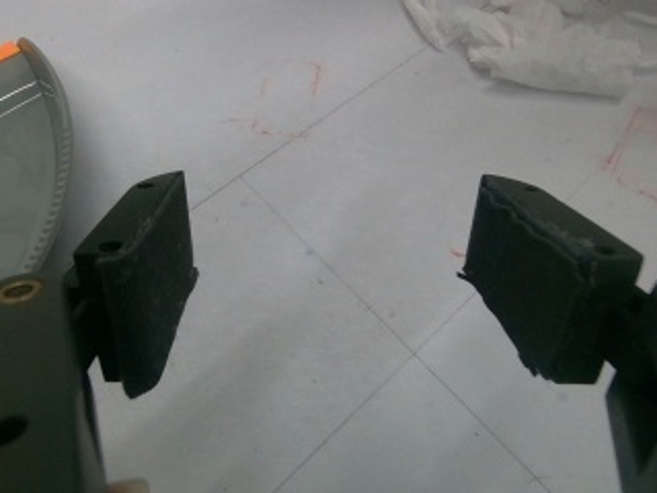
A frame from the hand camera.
In camera coordinates, pixel (83, 391) has a depth of 5.8 cm.
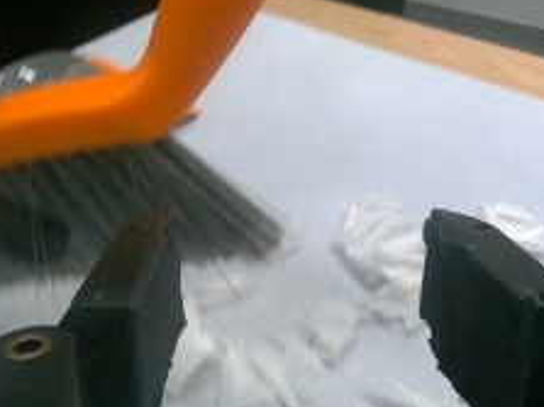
In camera coordinates, pixel (484, 110) has a depth of 40.5 cm.
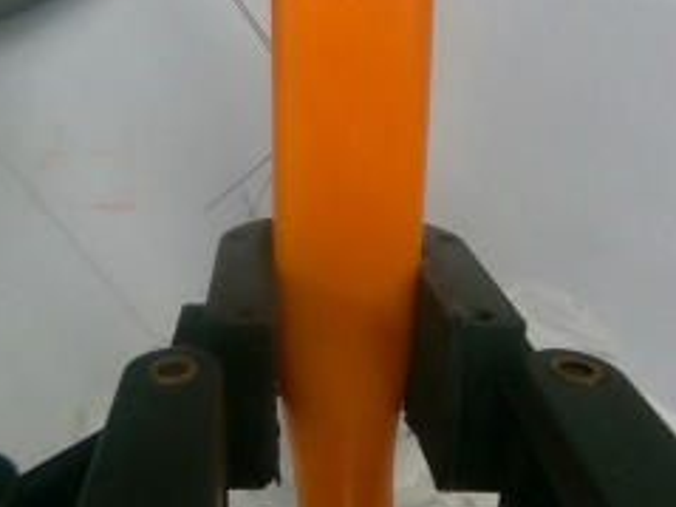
In camera coordinates, pixel (354, 111) has a depth of 8.3 cm.
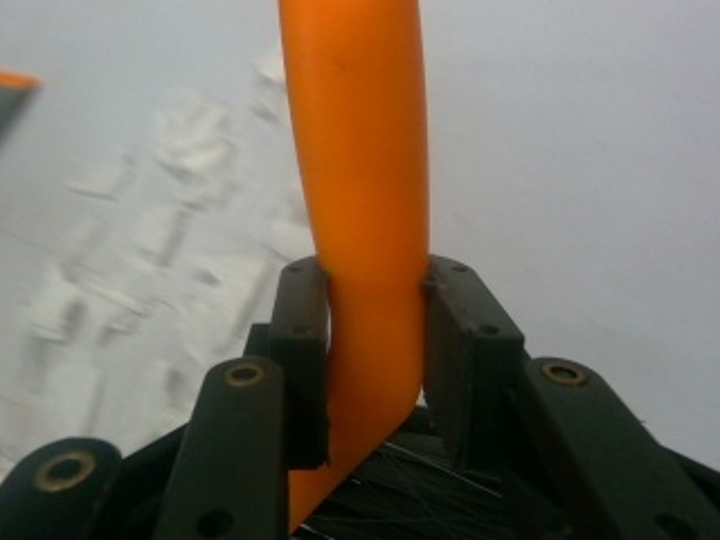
In camera coordinates, pixel (178, 394) has a depth of 23.4 cm.
